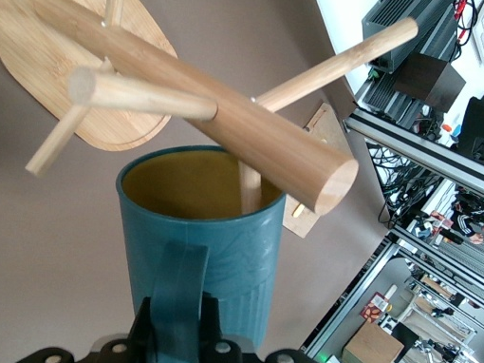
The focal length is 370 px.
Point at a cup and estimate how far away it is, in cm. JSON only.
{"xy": [192, 243], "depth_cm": 14.2}
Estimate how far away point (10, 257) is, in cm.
40.7
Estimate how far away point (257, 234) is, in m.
0.148
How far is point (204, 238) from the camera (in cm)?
14.1
